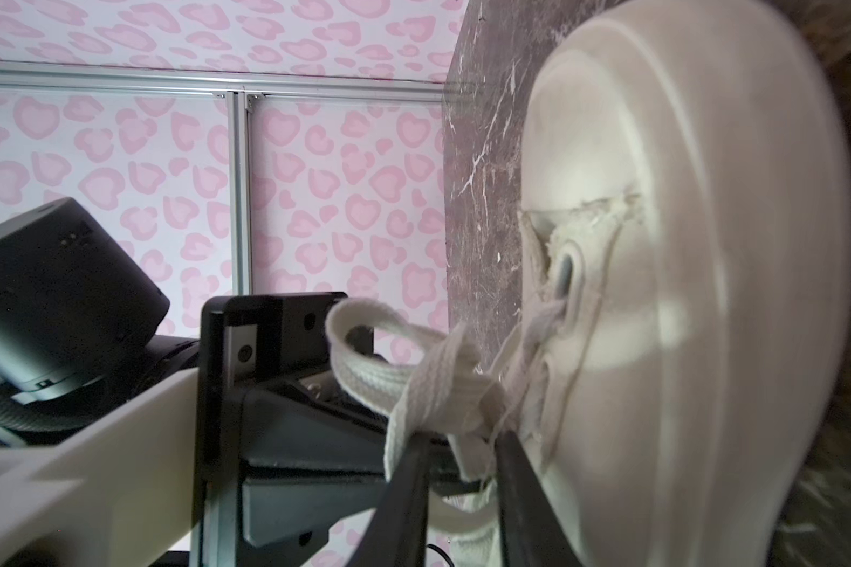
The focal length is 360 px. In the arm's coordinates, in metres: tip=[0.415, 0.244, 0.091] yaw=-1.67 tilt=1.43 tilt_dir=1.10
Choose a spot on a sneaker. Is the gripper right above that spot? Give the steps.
Sneaker: pixel (659, 386)
Spot straight below the gripper: (458, 452)
Offset right in the picture ~ 0.022 m
Offset up in the picture ~ 0.024 m
Picture right, in the arm's axes = (cos(yaw), sin(yaw)) = (cos(-1.67), sin(-1.67)) = (-0.099, -0.995)
Picture up, in the arm's axes = (-sin(yaw), cos(yaw)) = (0.995, -0.099)
Move = offset right * picture right + offset up * picture up = 0.022 * (-0.099, -0.995) + 0.024 * (0.995, -0.099) = (0.022, -0.024) m
Target = tip + move = (0.415, 0.244) + (0.022, -0.024) = (0.437, 0.220) m
Length of the move = sqrt(0.022**2 + (-0.024)**2) = 0.033 m
Lined up (within 0.02 m)? 0.033 >= 0.02, so no
